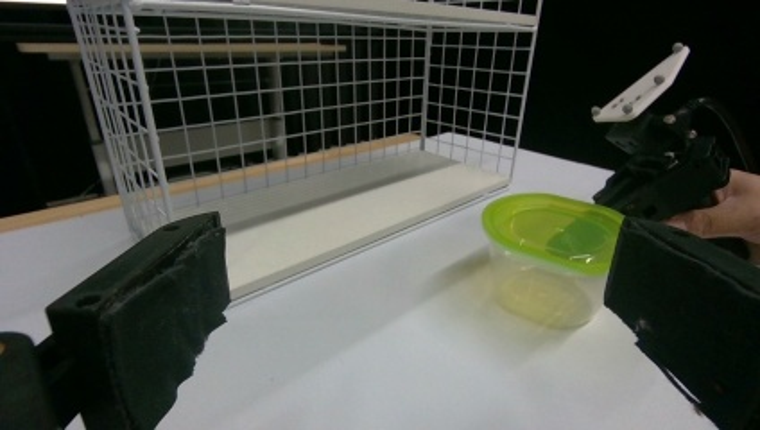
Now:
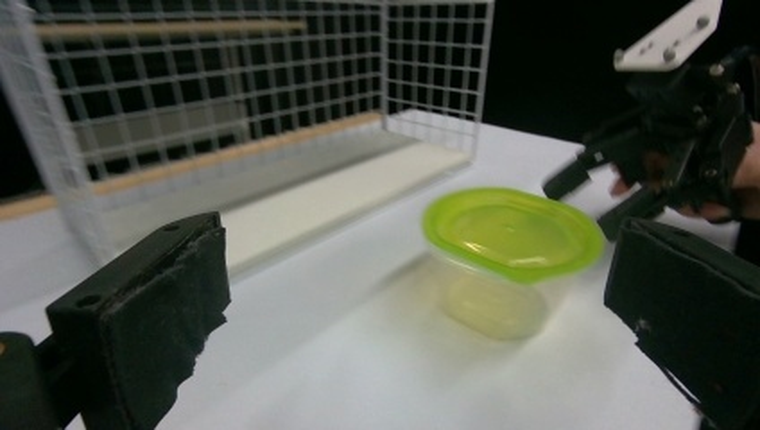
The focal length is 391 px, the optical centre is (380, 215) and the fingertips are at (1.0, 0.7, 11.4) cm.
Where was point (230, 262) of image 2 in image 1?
[280, 266]
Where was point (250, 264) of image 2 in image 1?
[298, 268]
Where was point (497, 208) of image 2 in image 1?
[548, 211]
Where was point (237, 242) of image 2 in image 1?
[286, 248]
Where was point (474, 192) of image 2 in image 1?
[528, 196]
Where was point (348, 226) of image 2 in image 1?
[390, 238]
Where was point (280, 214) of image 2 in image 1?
[325, 224]
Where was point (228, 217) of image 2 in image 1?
[276, 224]
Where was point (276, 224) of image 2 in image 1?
[322, 233]
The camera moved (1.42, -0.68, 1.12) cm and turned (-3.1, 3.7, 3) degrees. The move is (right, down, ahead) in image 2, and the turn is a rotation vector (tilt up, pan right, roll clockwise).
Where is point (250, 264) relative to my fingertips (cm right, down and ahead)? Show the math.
Match in image 1: (298, 268)
Lens distortion: small
Corrected for the turn = (298, 268) rotated by (3.1, -3.7, -3) degrees = (274, 252)
Disparity in x = 274 - 250 = 24 px
Pixels from centre = 274 - 380 = -106 px
Depth = (focal length × move right - pixels from centre × move ahead) / disparity = (391 × 1.42 - (-106) × 1.12) / 24 = (555.22 - (-118.72)) / 24 = 673.94 / 24 = 28.1 cm
Right of the camera = (x - centre x) × depth / focal length = (250 - 380) × 28.1 / 391 = -9.3 cm
Down from the camera = (y - centre y) × depth / focal length = (264 - 215) × 28.1 / 391 = 3.5 cm
Offset = (right, down, depth) - fingertips = (-9.3, 3.5, 28.1) - (1.0, 0.7, 11.4) = (-10.3, 2.8, 16.7) cm
Would the fingertips close on that exact spot? no
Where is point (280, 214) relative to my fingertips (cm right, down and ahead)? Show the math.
Match in image 1: (325, 224)
Lens distortion: small
Corrected for the turn = (325, 224) rotated by (3.1, -3.7, -3) degrees = (299, 206)
Disparity in x = 299 - 280 = 19 px
Pixels from centre = 299 - 380 = -81 px
Depth = (focal length × move right - pixels from centre × move ahead) / disparity = (391 × 1.42 - (-81) × 1.12) / 19 = (555.22 - (-90.72)) / 19 = 645.94 / 19 = 34.0 cm
Right of the camera = (x - centre x) × depth / focal length = (280 - 380) × 34.0 / 391 = -8.7 cm
Down from the camera = (y - centre y) × depth / focal length = (214 - 215) × 34.0 / 391 = -0.1 cm
Offset = (right, down, depth) - fingertips = (-8.7, -0.1, 34.0) - (1.0, 0.7, 11.4) = (-9.7, -0.8, 22.6) cm
Would the fingertips close on that exact spot? no
